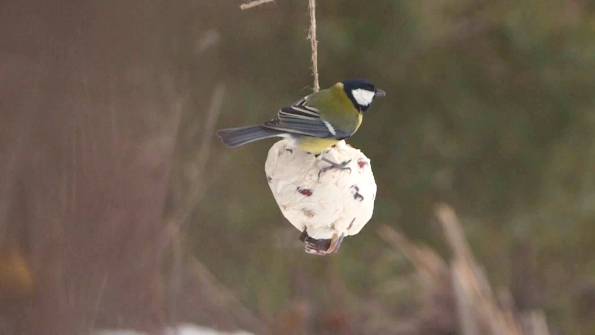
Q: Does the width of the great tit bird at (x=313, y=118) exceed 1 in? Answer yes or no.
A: Yes.
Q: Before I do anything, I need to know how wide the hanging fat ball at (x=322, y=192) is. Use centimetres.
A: Somewhere near 9.3 cm.
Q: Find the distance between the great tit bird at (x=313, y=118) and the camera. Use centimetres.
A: The great tit bird at (x=313, y=118) sits about 67.4 cm away.
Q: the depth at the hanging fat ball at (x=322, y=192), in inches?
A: Roughly 26.1 in.
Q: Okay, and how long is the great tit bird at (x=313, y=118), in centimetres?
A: Roughly 13.0 cm.
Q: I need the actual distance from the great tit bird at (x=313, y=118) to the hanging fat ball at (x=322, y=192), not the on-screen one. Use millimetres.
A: They're about 58 mm apart.
